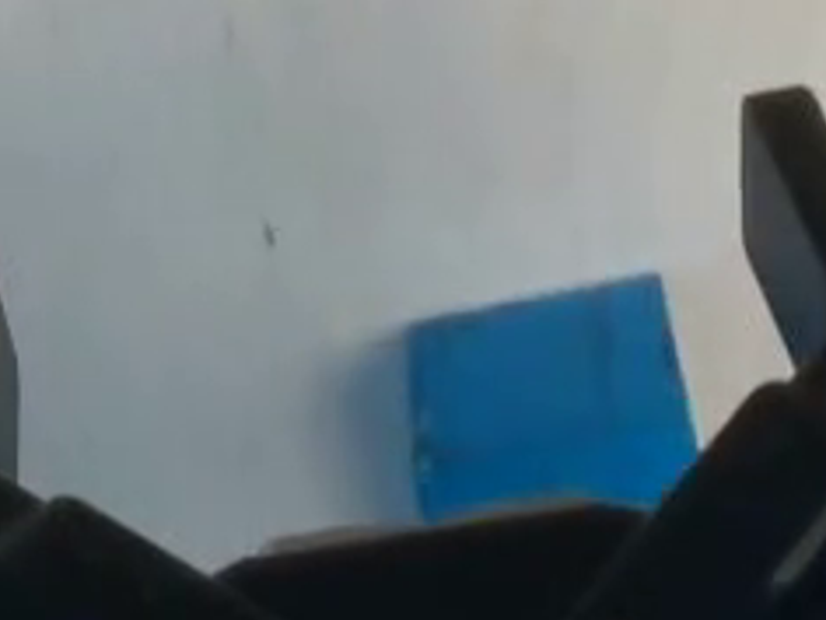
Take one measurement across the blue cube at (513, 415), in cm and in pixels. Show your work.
Physical size ≈ 4.8 cm
Endpoints: (409, 436), (684, 383)
Size in the image = √((684 − 409)² + (436 − 383)²) = 280 px
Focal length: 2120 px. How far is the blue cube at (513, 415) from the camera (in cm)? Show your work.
Distance from the camera = focal length × physical size / size in the image = 2120 × 4.8 / 280 = 36.3 cm
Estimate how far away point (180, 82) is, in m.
0.389
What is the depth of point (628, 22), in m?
0.374
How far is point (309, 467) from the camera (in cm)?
43.9
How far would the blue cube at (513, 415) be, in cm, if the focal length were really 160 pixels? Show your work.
Distance from the camera = focal length × physical size / size in the image = 160 × 4.8 / 280 = 2.7 cm
